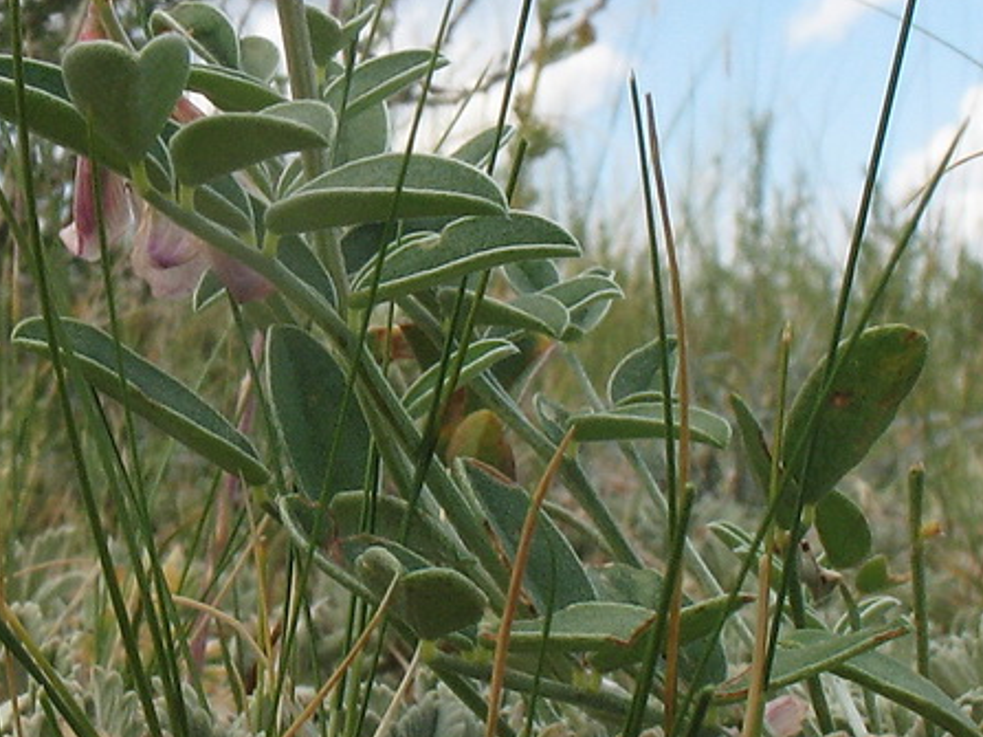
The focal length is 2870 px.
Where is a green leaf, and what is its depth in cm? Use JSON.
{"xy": [144, 392], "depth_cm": 18.8}
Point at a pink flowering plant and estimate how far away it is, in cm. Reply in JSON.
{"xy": [324, 117], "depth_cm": 17.2}
